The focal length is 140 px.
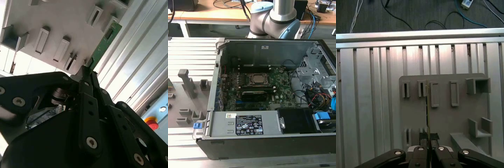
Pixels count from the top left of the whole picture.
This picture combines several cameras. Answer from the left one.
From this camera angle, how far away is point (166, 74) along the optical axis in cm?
35.8

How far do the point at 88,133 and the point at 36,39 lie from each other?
28.2 cm

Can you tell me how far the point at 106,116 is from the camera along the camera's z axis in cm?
10.2

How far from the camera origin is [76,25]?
28.7 cm

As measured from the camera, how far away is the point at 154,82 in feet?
1.211

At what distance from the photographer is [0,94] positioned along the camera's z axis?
0.233 feet

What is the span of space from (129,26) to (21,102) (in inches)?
11.39

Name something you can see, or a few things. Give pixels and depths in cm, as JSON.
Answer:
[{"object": "ram", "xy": [103, 43], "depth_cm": 15.9}, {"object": "tray", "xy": [61, 21], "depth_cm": 28.2}]

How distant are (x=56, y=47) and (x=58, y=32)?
1.36 inches

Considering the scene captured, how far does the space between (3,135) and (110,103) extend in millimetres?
83

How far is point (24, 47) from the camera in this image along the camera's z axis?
309 millimetres

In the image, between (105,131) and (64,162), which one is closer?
(64,162)

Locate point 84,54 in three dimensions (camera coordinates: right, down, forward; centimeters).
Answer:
(0.1, -6.7, 32.1)

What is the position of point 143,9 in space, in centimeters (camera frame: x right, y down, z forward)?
(12.0, -14.9, 28.0)

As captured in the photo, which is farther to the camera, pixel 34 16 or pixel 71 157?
pixel 34 16

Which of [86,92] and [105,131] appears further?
[86,92]

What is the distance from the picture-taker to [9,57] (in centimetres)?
33.0

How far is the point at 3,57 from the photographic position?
33.0 centimetres
